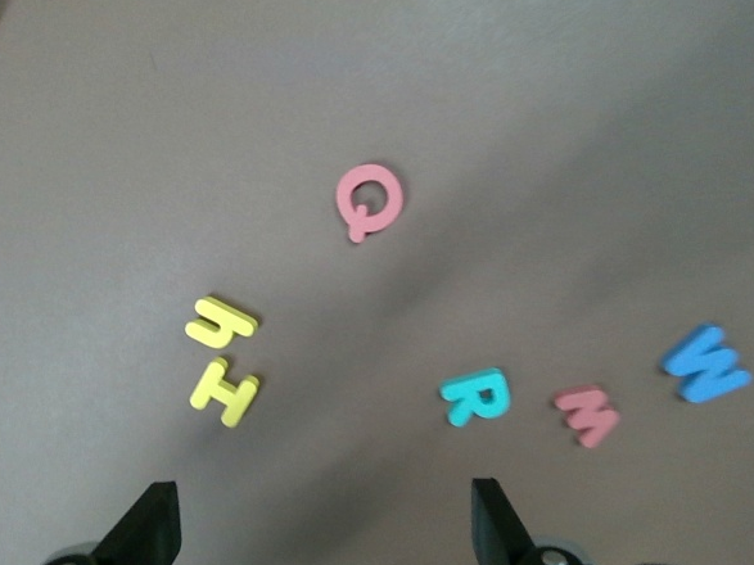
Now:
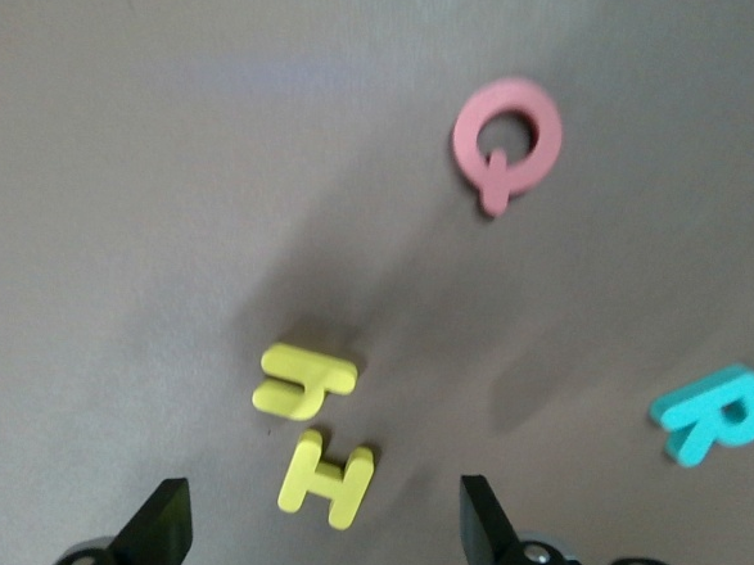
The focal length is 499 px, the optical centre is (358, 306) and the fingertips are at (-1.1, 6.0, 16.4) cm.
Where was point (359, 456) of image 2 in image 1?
[248, 380]
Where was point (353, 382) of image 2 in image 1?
[253, 330]
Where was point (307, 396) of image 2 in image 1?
[221, 333]
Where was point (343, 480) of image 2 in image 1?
[235, 394]
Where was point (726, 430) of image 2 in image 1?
[482, 407]
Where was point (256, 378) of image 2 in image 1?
[190, 315]
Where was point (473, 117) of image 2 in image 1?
[349, 182]
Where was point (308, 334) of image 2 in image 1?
[229, 295]
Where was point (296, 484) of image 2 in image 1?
[204, 391]
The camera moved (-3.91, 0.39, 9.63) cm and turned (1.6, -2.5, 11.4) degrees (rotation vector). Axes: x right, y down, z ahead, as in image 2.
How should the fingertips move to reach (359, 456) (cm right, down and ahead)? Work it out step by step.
Same point in image 1: (248, 380)
Lens distortion: small
With the camera's turn undone = (248, 380) rotated by (-1.6, 2.5, -11.4) degrees = (288, 412)
Shift in x = 288 - 359 = -71 px
Pixels from centre = 288 - 358 = -70 px
Depth = (focal length × move right - pixels from centre × move ahead) / shift = (499 × (-3.91) - (-70) × 9.63) / (-71) = (-1951.09 - (-674.1)) / (-71) = -1276.99 / (-71) = 18.0 cm
Right of the camera = (x - centre x) × depth / focal length = (359 - 358) × 18.0 / 499 = 0.0 cm
Down from the camera = (y - centre y) × depth / focal length = (456 - 306) × 18.0 / 499 = 5.4 cm
From the fingertips = (right, down, depth) - fingertips = (0.0, 5.4, 18.0) - (-1.1, 6.0, 16.4) = (1.1, -0.6, 1.6) cm
Between the fingers? no
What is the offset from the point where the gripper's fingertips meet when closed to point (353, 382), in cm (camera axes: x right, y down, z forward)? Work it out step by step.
Same point in image 1: (253, 330)
Lens distortion: small
With the camera's turn undone = (253, 330) rotated by (-1.6, 2.5, -11.4) degrees = (283, 362)
Shift in x = 283 - 353 = -70 px
Pixels from centre = 283 - 358 = -75 px
Depth = (focal length × move right - pixels from centre × move ahead) / shift = (499 × (-3.91) - (-75) × 9.63) / (-70) = (-1951.09 - (-722.25)) / (-70) = -1228.84 / (-70) = 17.6 cm
Right of the camera = (x - centre x) × depth / focal length = (353 - 358) × 17.6 / 499 = -0.2 cm
Down from the camera = (y - centre y) × depth / focal length = (382 - 306) × 17.6 / 499 = 2.7 cm
From the fingertips = (right, down, depth) - fingertips = (-0.2, 2.7, 17.6) - (-1.1, 6.0, 16.4) = (0.9, -3.3, 1.2) cm
Between the fingers? no
